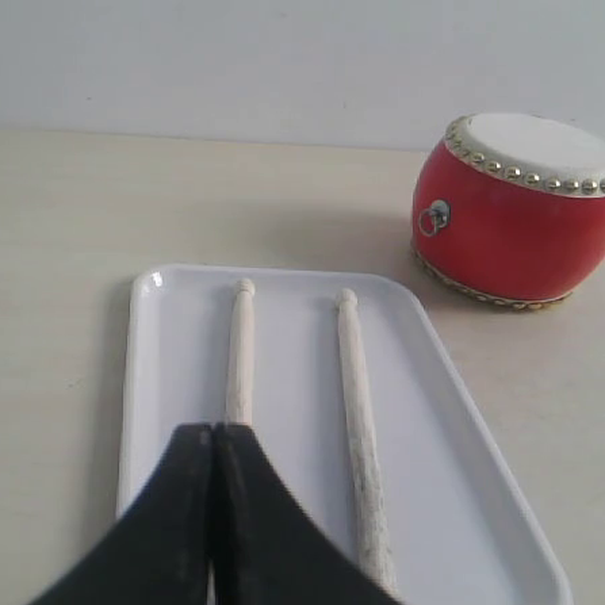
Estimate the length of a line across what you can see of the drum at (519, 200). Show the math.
Real span: about 14.2 cm
Opposite edges: (494, 304), (540, 117)
Span in pixels = sqrt((540 - 494)^2 + (304 - 117)^2) = 193 px
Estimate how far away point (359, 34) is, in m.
0.625
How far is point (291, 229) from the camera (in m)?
0.541
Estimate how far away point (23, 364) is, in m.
0.382
